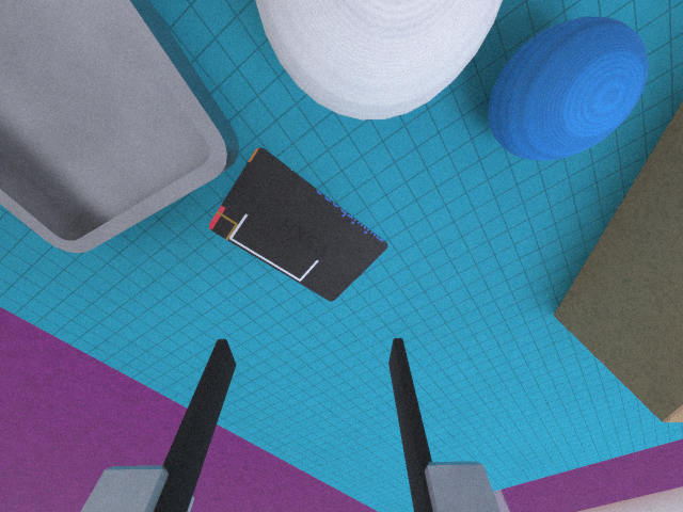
the card near (295, 227) depth (from camera): 14.6 centimeters
pixel (58, 121) depth (from camera): 11.4 centimeters
the ball near (568, 89) depth (from camera): 8.2 centimeters
